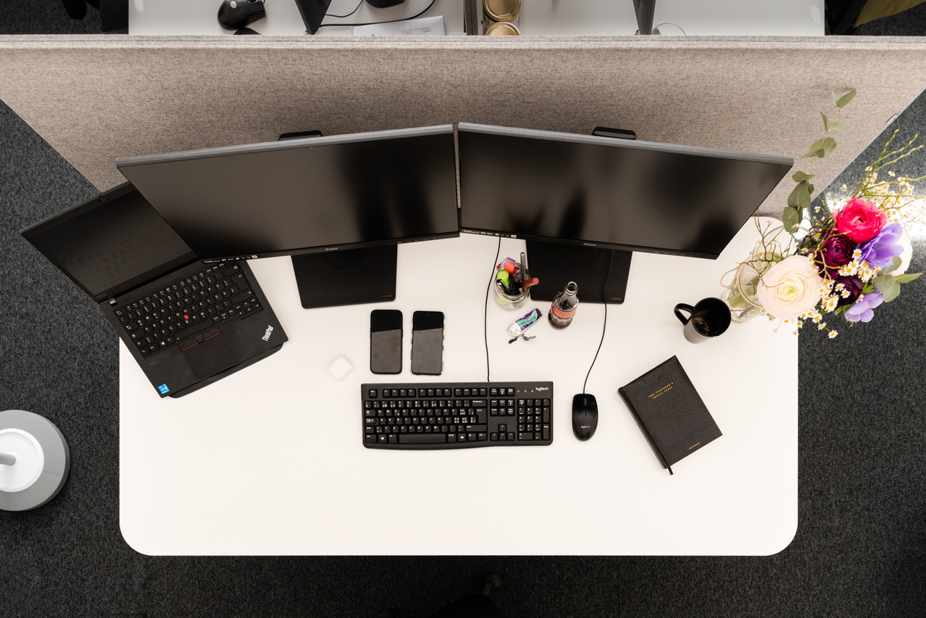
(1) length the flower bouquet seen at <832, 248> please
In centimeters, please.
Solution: 45 centimetres
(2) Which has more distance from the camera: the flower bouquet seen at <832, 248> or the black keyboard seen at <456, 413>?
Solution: the black keyboard
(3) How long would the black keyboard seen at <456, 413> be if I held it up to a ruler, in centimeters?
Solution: 40 centimetres
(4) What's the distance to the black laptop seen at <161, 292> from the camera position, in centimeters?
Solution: 145 centimetres
